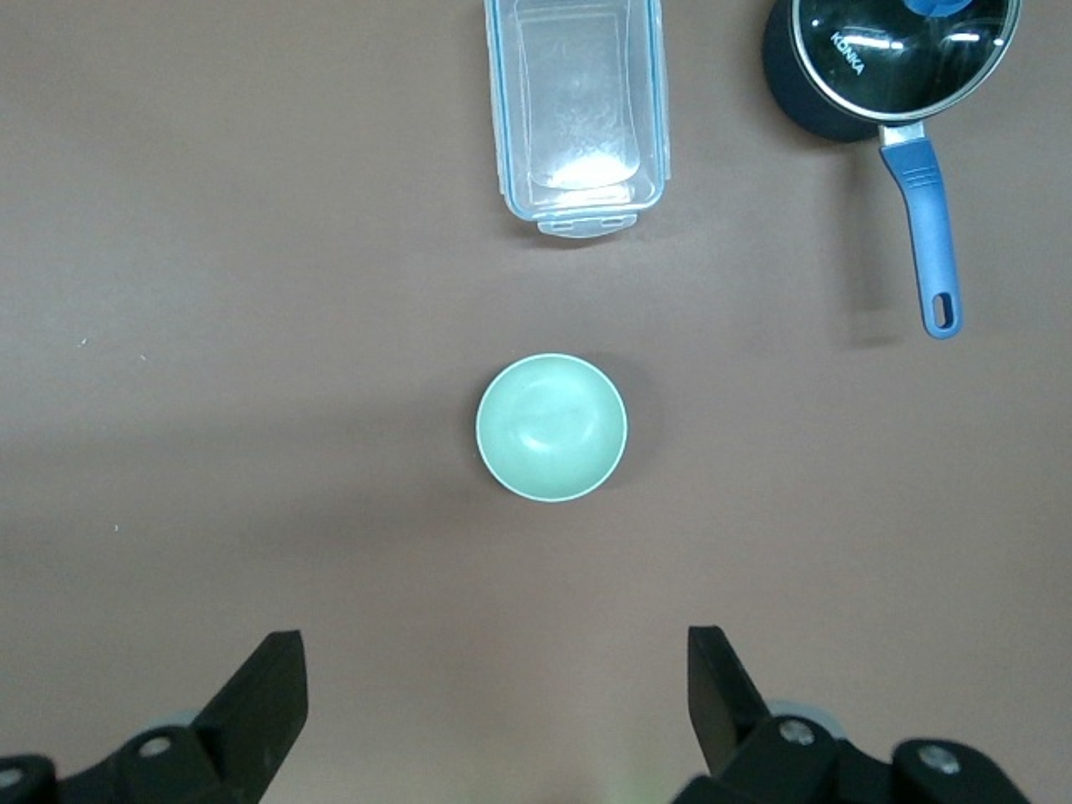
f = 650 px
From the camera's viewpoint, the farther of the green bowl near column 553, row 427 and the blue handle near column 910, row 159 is the green bowl.
